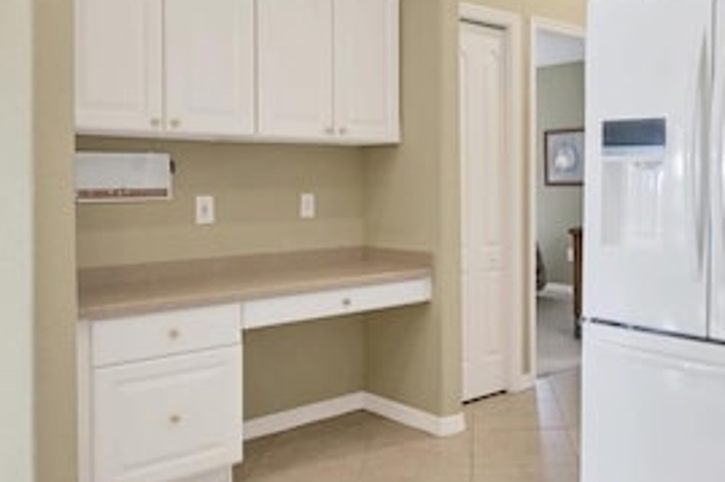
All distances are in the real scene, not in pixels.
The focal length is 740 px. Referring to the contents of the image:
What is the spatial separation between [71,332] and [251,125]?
1.08m

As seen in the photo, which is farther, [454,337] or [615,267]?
[454,337]

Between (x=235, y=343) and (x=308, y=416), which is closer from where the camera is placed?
(x=235, y=343)

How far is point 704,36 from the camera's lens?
1.96 m

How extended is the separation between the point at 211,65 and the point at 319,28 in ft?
1.79

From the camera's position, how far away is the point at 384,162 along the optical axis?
12.4 feet

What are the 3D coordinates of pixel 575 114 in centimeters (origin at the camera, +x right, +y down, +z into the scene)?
(215, -127, 705)

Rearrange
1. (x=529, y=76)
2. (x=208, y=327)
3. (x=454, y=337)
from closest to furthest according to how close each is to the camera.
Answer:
(x=208, y=327), (x=454, y=337), (x=529, y=76)

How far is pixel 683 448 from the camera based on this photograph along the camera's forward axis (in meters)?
2.13

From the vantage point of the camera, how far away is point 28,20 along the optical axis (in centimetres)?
246

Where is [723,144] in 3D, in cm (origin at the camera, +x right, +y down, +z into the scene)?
(103, -27, 193)

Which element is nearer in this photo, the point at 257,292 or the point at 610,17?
the point at 610,17

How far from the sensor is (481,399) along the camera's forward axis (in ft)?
13.7

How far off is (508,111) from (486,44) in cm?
41

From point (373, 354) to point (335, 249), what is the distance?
1.99 ft

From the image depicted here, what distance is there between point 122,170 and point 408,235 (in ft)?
4.28

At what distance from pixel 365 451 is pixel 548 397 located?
1261 mm

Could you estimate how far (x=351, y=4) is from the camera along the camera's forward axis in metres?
3.42

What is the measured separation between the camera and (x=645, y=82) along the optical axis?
2124 mm

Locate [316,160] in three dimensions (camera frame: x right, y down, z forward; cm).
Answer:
(-20, -41, 376)

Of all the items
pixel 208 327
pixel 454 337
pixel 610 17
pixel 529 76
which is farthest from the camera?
pixel 529 76

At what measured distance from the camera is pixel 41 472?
8.52ft

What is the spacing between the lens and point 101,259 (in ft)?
10.5
